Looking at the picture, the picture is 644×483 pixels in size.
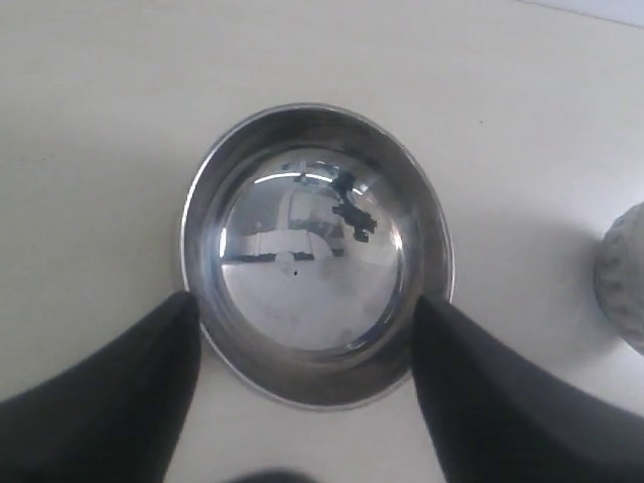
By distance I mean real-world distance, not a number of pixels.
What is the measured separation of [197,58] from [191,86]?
1.9 cm

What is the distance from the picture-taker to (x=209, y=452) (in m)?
0.250

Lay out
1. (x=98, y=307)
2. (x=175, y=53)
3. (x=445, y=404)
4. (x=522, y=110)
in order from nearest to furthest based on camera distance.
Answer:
(x=445, y=404)
(x=98, y=307)
(x=175, y=53)
(x=522, y=110)

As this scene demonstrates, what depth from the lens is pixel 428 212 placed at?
250mm

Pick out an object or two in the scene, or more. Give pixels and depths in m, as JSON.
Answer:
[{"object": "ribbed bowl", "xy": [626, 278], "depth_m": 0.358}, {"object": "smooth bowl", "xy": [315, 255], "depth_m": 0.241}]

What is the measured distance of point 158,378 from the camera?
85 mm

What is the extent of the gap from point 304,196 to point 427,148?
14.4 cm

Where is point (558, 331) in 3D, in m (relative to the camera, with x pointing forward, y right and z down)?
(0.367, 0.170, 0.065)

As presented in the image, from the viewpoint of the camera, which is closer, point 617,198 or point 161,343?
point 161,343

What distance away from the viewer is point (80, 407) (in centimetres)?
6.6

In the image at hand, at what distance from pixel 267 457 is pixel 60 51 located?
23.5 centimetres

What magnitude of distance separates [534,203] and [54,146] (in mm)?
326

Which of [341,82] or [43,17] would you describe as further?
[341,82]

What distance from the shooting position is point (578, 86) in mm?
439

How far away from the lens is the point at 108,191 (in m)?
0.253

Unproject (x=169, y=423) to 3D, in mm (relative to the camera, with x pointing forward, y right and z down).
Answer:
(94, -28, 34)

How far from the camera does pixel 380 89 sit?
0.343m

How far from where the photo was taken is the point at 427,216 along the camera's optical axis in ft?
0.818
